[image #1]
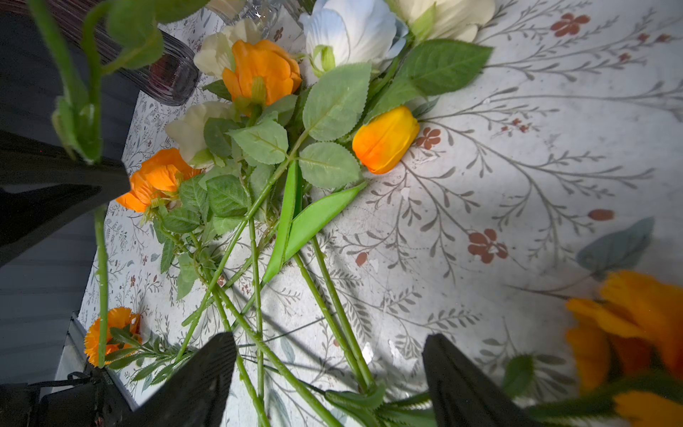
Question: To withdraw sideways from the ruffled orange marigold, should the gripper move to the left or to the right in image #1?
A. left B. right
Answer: B

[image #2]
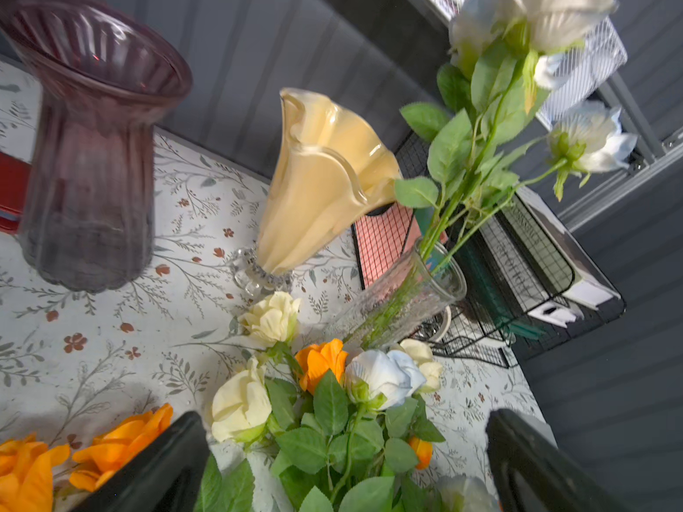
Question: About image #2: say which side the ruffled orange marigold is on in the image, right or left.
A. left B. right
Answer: A

